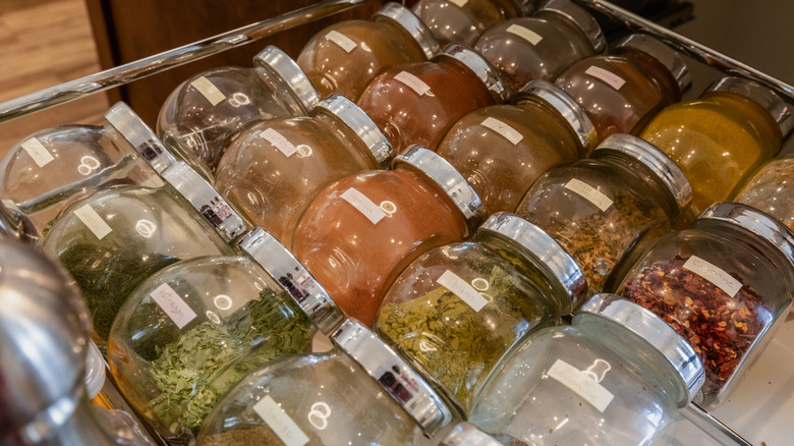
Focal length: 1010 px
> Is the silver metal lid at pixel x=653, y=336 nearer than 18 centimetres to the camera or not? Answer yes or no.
no
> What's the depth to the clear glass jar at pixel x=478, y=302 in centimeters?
It's about 39.2 centimetres away.
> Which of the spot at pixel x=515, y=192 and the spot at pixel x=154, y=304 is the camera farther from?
The spot at pixel x=515, y=192 is more distant.
